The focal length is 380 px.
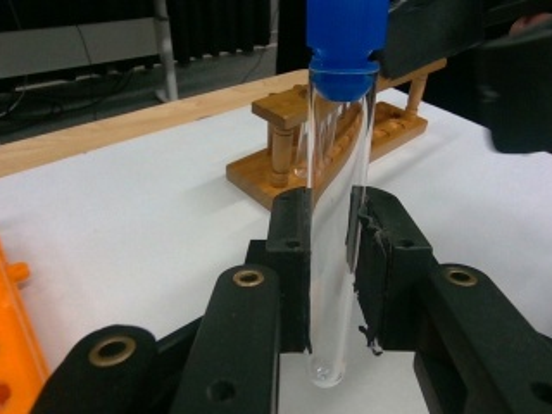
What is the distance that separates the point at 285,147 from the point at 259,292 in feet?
0.751

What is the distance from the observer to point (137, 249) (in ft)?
0.888

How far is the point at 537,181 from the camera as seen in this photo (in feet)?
1.198

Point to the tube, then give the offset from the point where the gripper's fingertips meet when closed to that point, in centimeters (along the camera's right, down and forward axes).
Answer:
(337,214), offset (-0.3, -0.6, -3.5)

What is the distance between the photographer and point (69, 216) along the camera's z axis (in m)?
0.294

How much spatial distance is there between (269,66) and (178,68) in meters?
0.563

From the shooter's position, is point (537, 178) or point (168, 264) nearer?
point (168, 264)

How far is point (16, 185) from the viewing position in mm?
320

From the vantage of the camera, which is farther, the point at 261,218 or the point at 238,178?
the point at 238,178

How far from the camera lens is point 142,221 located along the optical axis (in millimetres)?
293

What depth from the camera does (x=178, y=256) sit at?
26.7 cm

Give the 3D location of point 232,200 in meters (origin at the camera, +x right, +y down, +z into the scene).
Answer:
(-0.037, -0.005, 0.318)

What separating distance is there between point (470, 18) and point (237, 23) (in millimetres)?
2513

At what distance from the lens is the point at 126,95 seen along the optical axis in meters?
1.918

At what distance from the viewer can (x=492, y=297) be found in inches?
2.52

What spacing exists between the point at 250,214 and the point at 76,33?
1556mm

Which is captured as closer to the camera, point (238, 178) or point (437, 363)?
point (437, 363)

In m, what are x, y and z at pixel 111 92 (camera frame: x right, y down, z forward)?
(-0.832, -0.581, 1.939)
